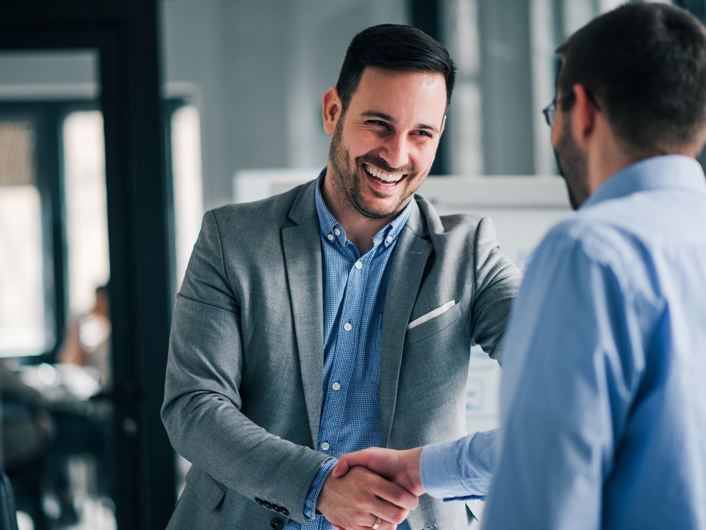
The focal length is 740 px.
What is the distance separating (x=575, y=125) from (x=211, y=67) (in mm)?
3079

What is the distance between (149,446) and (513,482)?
2.34m

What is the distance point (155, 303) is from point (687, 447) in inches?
92.1

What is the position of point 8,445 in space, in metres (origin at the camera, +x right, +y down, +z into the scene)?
(-1.53, 0.80, 3.26)

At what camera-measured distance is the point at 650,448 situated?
0.72m

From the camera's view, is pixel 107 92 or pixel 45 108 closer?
pixel 107 92

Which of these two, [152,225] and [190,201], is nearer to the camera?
[152,225]

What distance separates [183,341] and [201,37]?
2.47m

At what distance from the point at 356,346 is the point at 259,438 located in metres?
0.26

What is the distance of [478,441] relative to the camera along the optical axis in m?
1.17

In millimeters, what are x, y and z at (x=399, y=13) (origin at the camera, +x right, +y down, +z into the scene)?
(188, -1024, 3033)

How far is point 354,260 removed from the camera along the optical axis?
57.5 inches

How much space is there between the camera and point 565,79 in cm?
88

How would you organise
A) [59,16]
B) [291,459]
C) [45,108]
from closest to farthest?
1. [291,459]
2. [59,16]
3. [45,108]

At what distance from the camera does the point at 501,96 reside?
10.1ft

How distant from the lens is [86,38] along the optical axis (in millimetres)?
2748

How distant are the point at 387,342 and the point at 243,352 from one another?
0.88ft

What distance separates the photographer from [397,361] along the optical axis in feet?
4.41

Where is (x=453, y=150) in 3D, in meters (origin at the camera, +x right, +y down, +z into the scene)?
(0.40, -0.46, 2.99)

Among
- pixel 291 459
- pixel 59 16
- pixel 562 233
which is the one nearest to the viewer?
pixel 562 233

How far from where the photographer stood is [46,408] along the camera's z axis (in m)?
3.73

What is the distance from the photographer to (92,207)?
10.2 ft

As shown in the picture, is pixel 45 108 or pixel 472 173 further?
pixel 45 108
